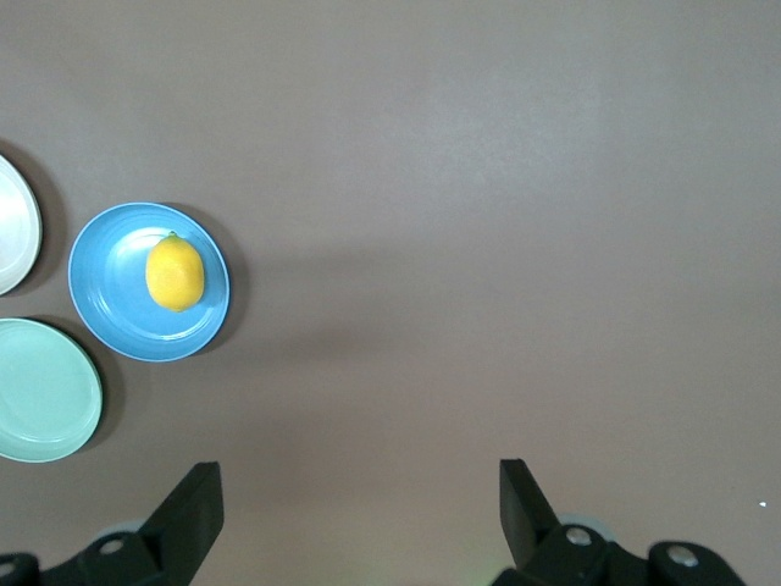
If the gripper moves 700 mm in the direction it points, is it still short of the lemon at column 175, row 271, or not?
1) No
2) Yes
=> 1
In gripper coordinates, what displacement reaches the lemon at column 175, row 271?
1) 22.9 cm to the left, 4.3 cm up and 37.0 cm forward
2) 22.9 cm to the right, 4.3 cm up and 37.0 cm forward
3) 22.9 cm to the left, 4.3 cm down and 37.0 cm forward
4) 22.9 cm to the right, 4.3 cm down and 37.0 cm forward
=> 1
